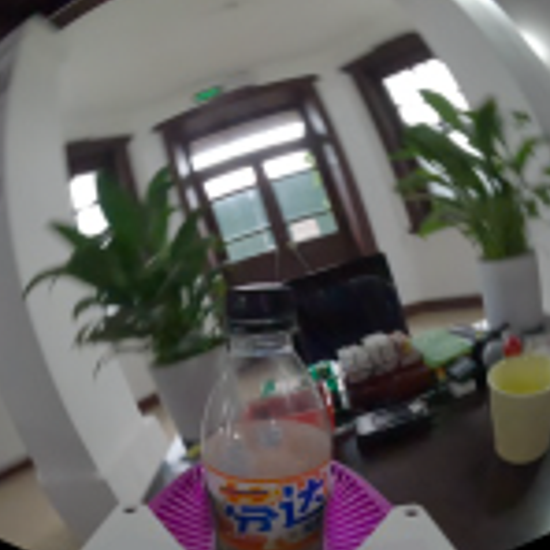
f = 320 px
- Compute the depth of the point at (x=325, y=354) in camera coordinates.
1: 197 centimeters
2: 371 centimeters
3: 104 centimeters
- 3: 104 centimeters
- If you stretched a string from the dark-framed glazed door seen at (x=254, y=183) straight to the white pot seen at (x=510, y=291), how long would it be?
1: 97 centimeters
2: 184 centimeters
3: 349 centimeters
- 3: 349 centimeters
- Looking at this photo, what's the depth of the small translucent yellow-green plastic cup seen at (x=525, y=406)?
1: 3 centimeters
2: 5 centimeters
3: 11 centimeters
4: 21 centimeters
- 4: 21 centimeters
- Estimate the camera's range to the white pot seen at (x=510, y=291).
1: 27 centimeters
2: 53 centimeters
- 2: 53 centimeters
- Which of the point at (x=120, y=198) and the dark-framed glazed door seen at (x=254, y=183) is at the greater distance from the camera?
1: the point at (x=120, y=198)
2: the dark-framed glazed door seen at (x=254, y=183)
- 2: the dark-framed glazed door seen at (x=254, y=183)
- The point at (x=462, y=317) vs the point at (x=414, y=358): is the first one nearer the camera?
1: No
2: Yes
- 1: No
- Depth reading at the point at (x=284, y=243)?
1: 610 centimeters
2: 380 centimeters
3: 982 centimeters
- 2: 380 centimeters
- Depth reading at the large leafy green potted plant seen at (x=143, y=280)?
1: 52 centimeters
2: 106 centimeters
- 1: 52 centimeters
